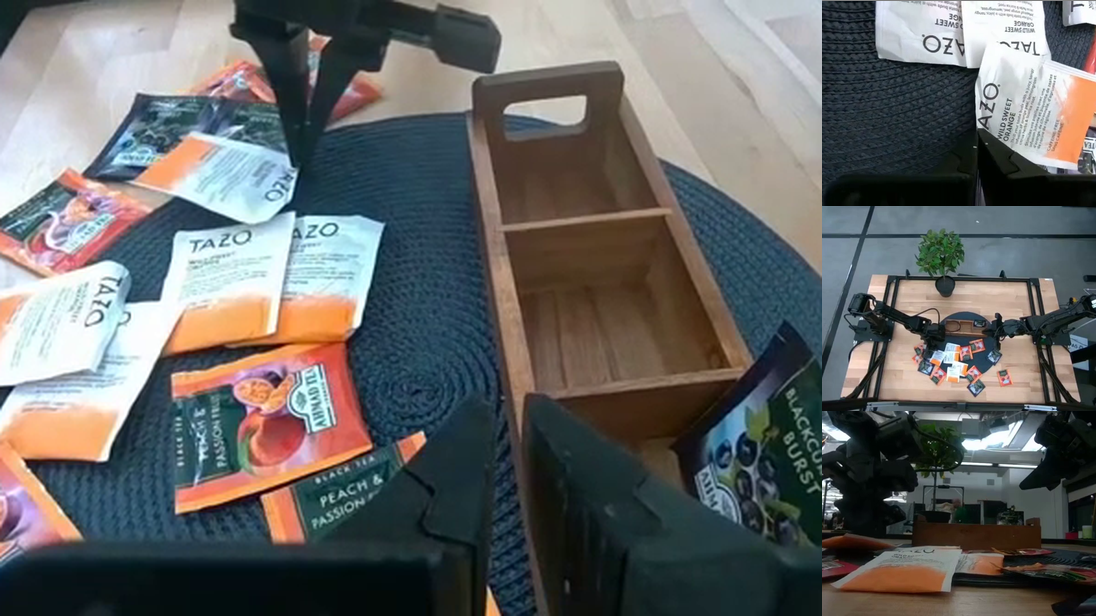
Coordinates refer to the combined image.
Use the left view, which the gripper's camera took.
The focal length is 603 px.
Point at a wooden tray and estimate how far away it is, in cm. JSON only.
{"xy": [605, 241], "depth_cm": 24.5}
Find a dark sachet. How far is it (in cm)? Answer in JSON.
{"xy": [772, 443], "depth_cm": 16.2}
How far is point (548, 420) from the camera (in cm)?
9.4
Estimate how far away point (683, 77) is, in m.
0.375
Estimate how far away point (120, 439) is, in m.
0.247
